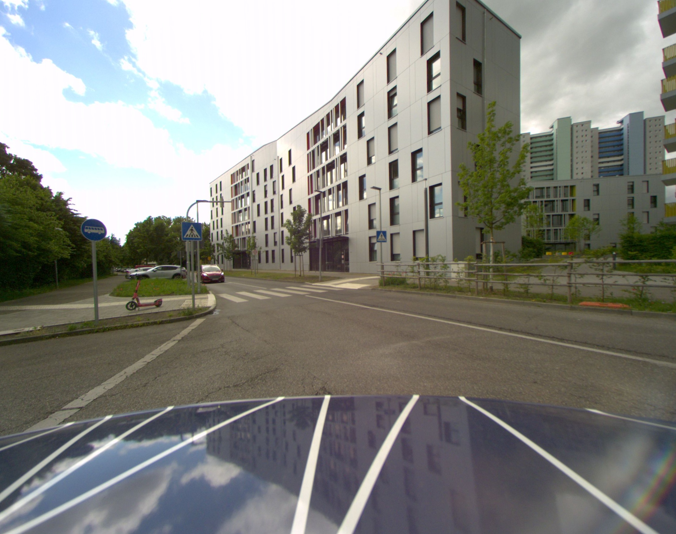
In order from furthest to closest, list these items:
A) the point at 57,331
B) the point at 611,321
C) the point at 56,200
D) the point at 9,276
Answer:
the point at 56,200 > the point at 9,276 > the point at 57,331 > the point at 611,321

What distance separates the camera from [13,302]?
1144 centimetres

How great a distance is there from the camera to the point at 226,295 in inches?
542

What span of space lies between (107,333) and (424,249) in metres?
17.3

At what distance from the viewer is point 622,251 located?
1603 cm

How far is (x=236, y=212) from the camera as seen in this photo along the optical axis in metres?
54.1

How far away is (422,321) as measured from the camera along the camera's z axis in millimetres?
6887

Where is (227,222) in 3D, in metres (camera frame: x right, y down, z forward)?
(-24.48, -9.98, 56.91)

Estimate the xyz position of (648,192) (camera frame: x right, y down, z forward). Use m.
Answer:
(56.95, -13.79, 50.27)

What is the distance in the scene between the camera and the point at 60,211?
19.5 metres

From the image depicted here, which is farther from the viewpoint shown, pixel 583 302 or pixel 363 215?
pixel 363 215

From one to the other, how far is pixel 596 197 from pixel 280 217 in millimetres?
59022

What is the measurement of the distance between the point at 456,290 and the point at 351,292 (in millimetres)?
4915

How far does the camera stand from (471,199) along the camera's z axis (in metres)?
10.1

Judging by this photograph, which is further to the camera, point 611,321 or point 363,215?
point 363,215

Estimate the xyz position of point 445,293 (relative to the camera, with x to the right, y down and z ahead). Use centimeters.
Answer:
(425, 104, 1061)

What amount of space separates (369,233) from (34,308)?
20.3 metres

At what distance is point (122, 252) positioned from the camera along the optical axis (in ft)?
163

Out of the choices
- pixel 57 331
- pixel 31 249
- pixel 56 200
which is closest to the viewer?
pixel 57 331

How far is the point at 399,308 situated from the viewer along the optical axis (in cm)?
865

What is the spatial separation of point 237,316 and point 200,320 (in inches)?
42.1

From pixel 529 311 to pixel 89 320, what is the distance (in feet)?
43.3

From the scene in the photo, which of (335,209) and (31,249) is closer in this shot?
(31,249)
